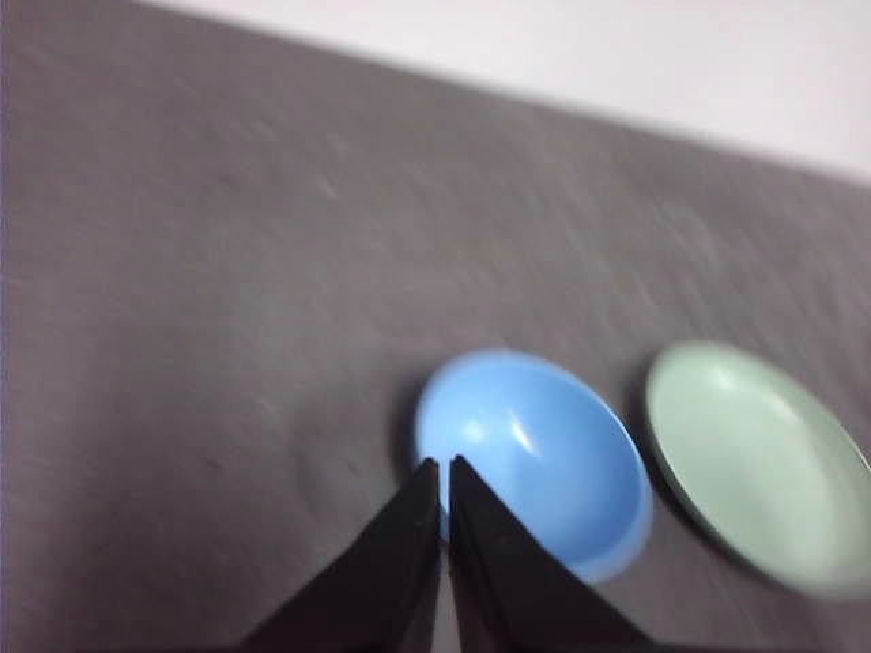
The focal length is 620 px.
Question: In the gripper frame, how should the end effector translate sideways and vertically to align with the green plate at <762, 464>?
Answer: right: 23.9 cm; down: 19.2 cm

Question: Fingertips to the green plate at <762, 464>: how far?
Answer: 42.9 cm

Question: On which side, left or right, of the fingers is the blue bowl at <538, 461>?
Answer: right

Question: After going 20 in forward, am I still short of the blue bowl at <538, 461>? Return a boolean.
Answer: false

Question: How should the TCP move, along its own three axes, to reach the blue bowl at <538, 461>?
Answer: right: 5.7 cm; down: 14.3 cm; forward: 22.7 cm

